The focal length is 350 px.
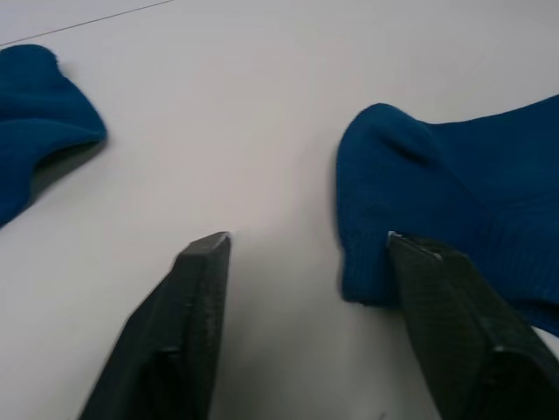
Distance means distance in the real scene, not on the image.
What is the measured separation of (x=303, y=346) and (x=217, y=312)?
3.3 cm

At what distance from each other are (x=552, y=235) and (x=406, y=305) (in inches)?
2.23

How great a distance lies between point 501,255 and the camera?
0.099m

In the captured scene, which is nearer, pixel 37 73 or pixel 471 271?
pixel 471 271

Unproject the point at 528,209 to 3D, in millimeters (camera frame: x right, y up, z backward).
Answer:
(80, 0, -109)

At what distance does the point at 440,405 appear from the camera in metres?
0.066

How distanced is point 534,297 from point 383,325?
0.133 feet

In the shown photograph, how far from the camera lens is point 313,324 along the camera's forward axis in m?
0.101

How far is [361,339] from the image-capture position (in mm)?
99

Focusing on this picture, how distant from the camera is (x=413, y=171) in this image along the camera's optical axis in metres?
0.116

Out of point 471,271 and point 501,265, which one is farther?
point 501,265

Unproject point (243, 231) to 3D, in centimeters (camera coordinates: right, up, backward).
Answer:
(-1.2, -0.8, -12.0)

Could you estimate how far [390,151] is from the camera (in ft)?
0.388

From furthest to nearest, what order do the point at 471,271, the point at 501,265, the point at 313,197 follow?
the point at 313,197 → the point at 501,265 → the point at 471,271

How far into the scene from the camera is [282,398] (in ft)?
0.291

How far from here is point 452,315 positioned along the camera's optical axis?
62 millimetres

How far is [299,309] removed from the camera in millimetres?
104

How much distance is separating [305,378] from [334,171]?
0.078 metres

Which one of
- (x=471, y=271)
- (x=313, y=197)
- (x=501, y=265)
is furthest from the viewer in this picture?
(x=313, y=197)

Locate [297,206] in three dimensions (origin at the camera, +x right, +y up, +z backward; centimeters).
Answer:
(0.7, 0.1, -12.8)

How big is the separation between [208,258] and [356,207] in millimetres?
51

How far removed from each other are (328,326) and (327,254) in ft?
0.083

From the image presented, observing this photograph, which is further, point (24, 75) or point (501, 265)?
point (24, 75)
